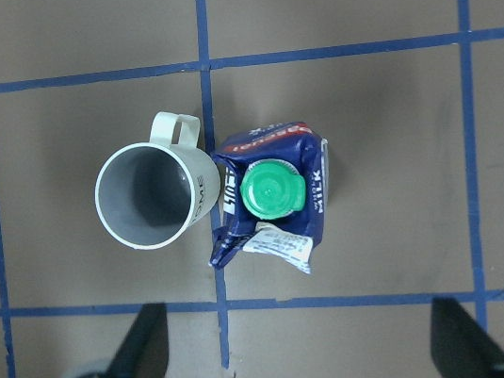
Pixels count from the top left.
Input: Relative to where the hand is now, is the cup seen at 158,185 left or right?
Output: left
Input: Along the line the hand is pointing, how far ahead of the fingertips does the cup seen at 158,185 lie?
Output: 273 millimetres
